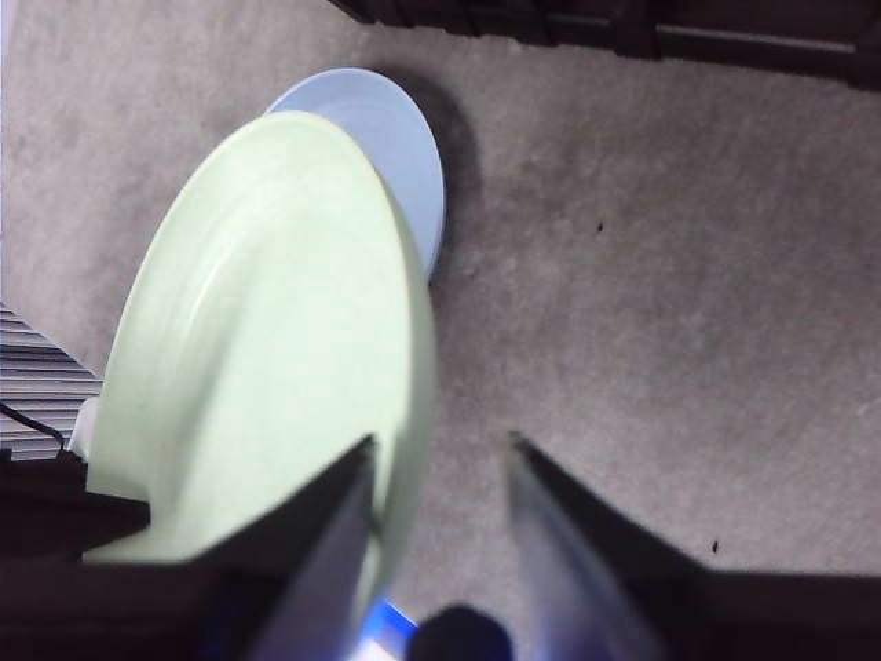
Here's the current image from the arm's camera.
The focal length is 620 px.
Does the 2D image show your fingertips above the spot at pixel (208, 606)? yes
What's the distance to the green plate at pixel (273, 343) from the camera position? about 216 mm
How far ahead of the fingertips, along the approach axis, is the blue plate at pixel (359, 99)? about 334 mm
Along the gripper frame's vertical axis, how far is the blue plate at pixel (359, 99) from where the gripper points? 64 mm up
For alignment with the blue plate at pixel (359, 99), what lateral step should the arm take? 61 mm to the left
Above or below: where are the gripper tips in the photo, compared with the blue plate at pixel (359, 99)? below
